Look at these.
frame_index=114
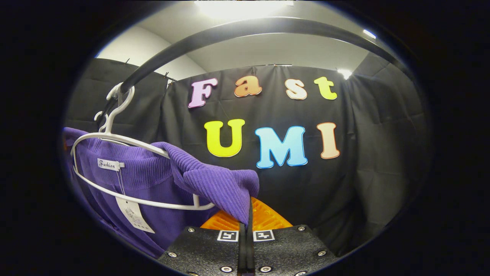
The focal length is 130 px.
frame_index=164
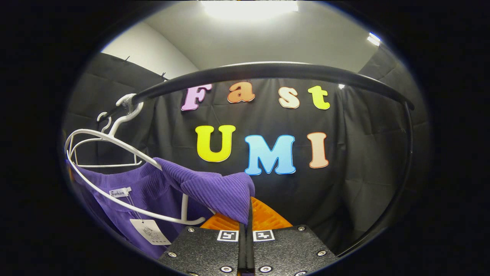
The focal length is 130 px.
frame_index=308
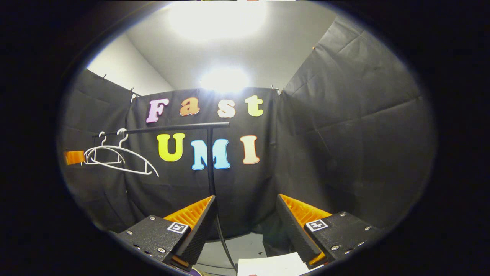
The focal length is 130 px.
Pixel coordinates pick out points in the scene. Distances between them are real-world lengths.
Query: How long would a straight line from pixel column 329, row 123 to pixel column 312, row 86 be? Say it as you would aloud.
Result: thirty centimetres
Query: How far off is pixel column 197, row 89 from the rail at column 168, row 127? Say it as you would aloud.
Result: one hundred nineteen centimetres
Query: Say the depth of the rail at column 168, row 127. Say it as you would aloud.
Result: thirty-three centimetres
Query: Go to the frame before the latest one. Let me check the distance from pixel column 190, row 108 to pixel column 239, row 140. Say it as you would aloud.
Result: fifty-seven centimetres
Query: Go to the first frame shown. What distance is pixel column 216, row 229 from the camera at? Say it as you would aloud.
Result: seven centimetres
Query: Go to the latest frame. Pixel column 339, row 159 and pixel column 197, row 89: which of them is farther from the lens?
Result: pixel column 197, row 89
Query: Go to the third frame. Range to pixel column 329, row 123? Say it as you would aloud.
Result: forty-eight centimetres
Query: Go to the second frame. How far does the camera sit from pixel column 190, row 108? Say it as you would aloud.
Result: one hundred centimetres
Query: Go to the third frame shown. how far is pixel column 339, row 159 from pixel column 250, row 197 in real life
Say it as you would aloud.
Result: ninety-five centimetres
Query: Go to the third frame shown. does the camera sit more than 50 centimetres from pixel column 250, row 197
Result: yes
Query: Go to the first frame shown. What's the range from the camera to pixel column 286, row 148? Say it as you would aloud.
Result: eighty-one centimetres
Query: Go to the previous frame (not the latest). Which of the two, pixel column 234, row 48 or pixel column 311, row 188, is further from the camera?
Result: pixel column 234, row 48
